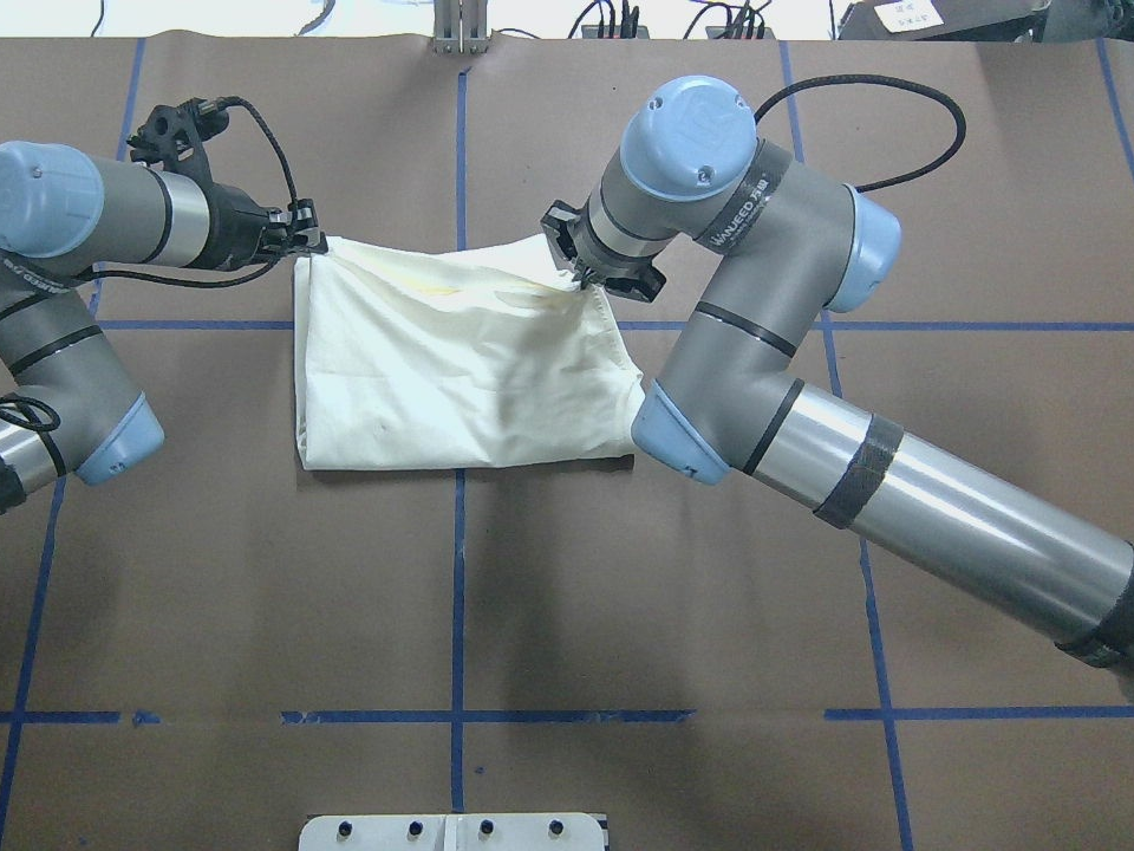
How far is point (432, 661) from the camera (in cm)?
77.0
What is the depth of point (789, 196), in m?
0.532
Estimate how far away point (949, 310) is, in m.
0.908
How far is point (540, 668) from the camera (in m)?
0.773
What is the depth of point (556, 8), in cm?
119.7
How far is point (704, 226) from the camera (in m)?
0.553
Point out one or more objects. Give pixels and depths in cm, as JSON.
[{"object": "black power adapter box", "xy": [862, 20], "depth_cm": 112.0}, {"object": "aluminium frame post", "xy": [460, 26], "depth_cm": 99.2}]
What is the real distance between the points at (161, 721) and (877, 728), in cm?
65.4
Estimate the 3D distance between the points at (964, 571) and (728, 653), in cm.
30.6
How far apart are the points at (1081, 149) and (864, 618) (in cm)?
65.1
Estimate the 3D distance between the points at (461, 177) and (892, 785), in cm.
76.4
